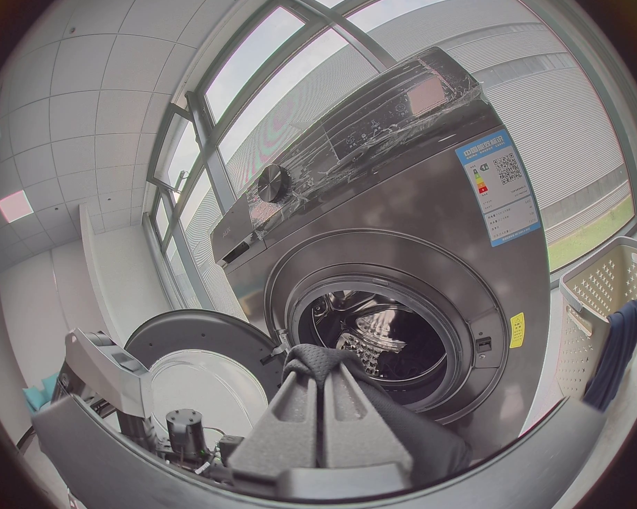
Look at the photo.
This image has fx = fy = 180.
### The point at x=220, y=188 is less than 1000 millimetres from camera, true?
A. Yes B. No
B

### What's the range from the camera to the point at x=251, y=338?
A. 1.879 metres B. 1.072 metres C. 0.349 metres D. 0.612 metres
C

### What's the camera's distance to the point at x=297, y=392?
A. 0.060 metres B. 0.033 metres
A

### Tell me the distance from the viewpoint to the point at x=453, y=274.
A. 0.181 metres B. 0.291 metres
A

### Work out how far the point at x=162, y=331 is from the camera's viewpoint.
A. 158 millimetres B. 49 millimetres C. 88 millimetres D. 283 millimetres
D

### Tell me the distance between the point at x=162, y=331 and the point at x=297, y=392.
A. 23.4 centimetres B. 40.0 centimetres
B

